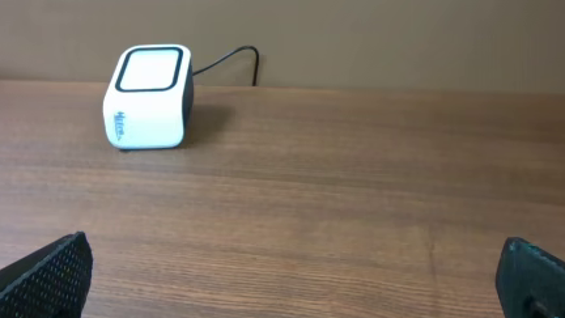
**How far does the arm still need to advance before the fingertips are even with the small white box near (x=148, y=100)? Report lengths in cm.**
About 35.6 cm along the axis.

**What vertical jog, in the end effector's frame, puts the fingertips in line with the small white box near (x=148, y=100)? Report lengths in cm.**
Move 12.4 cm down.

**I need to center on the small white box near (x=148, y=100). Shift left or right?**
The answer is left.

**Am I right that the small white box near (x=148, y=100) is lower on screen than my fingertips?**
No.

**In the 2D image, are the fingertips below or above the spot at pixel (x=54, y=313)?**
The fingertips appear above the spot at pixel (x=54, y=313) in the 2D image.

